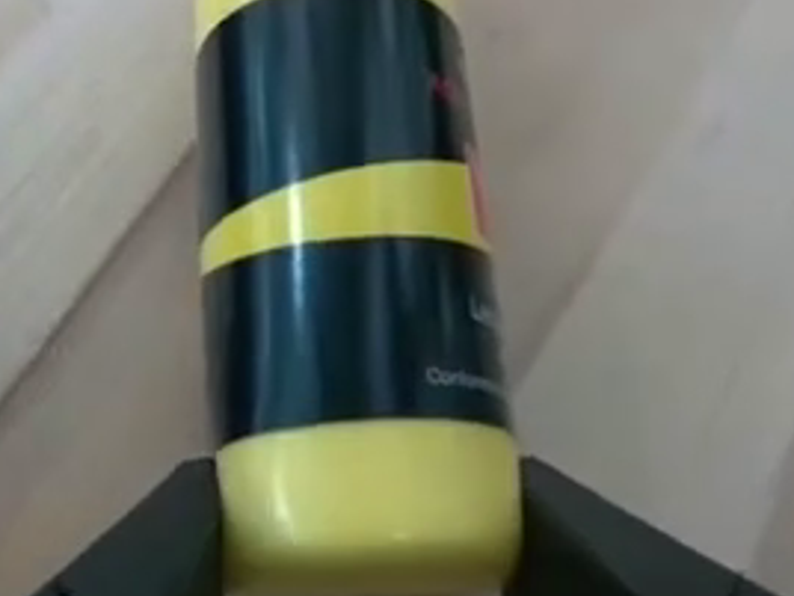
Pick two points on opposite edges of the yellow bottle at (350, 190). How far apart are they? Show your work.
Real size ≈ 3.0 cm
Endpoints: (204, 206), (475, 178)
Size in the image = √((475 - 204)² + (206 - 178)²) = 272 px
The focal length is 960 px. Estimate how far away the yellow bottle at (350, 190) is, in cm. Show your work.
Depth = focal length × real size / size in the image = 960 × 3.0 / 272 = 10.6 cm
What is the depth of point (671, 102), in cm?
14.0
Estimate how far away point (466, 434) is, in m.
0.092
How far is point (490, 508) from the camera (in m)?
0.090
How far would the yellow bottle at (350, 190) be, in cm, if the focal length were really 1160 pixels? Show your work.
Depth = focal length × real size / size in the image = 1160 × 3.0 / 272 = 12.8 cm
